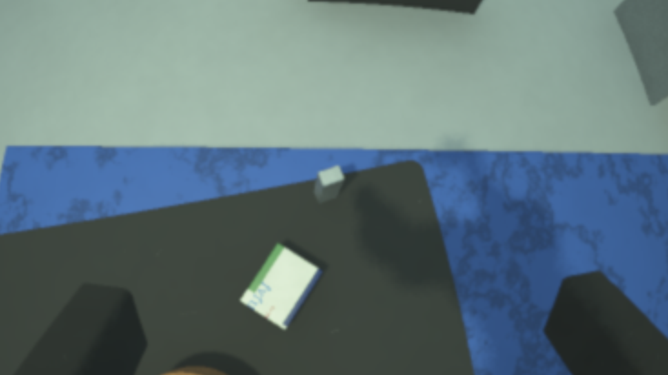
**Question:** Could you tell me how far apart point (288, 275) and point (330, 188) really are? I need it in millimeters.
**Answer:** 95

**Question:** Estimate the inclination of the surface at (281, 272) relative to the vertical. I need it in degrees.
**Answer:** 90

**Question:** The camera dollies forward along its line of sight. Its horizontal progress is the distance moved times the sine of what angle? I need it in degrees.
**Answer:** 16

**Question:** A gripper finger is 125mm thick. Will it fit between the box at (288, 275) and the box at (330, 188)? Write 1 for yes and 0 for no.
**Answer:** 0

